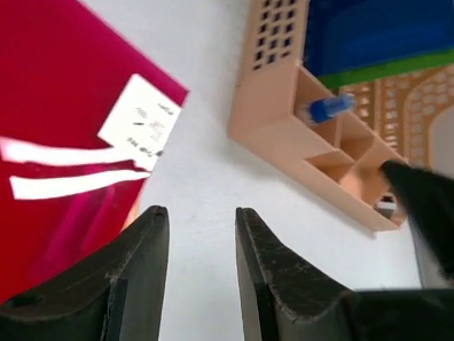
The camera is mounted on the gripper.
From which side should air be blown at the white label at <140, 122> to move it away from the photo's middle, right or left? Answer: right
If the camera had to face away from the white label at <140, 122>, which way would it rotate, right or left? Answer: right
